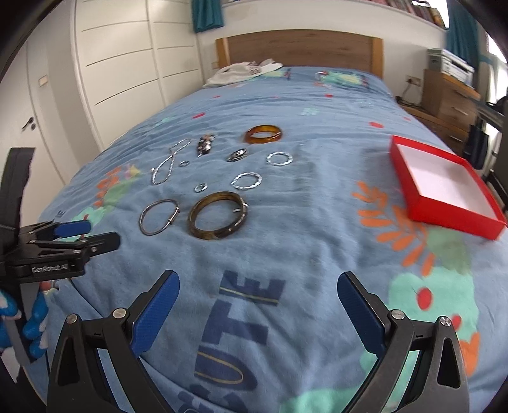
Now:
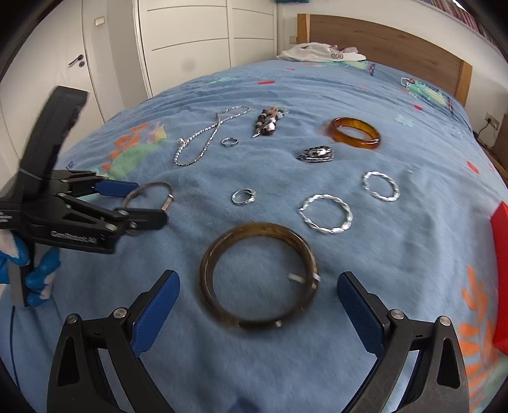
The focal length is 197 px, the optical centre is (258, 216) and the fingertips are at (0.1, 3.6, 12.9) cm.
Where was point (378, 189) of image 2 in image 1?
[277, 161]
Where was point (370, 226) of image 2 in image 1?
[272, 179]
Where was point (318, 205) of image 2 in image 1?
[241, 179]
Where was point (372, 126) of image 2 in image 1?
[276, 126]
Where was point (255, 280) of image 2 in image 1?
[217, 218]
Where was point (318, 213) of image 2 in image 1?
[242, 182]
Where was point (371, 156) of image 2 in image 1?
[273, 144]
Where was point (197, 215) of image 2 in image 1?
[179, 204]
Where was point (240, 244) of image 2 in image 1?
[205, 208]
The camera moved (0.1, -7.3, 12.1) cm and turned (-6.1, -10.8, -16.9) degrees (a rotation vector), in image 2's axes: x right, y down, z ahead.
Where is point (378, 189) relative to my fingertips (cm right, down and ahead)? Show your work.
In image 1: (277, 161)
Lens distortion: too large to triangulate
Depth ≈ 16.0 cm
Right of the camera ≈ 11.3 cm
Down from the camera ≈ -2.6 cm
Offset = (right, down, depth) - fingertips = (11.3, -2.6, 16.0) - (0.1, 3.6, 12.9) = (11.2, -6.2, 3.1) cm
Is that point where the fingertips would close? no
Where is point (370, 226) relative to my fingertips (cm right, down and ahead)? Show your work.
In image 1: (272, 179)
Lens distortion: significant, but it mostly cancels in the depth
With the camera's turn undone = (272, 179) rotated by (6.1, 10.8, 16.9) degrees = (325, 167)
Parallax in y = 167 - 226 = -59 px
Pixels from centre = 167 - 216 = -49 px
Depth = (focal length * move down - pixels from centre * move ahead) / parallax = (197 * (-7.3) - (-49) * 12.1) / (-59) = (-1438.1 - (-592.9)) / (-59) = -845.2 / (-59) = 14.3 cm
Right of the camera ≈ 9.2 cm
Down from the camera ≈ 0.8 cm
Offset = (right, down, depth) - fingertips = (9.2, 0.8, 14.3) - (0.1, 3.6, 12.9) = (9.1, -2.8, 1.4) cm
Is that point where the fingertips would close? no
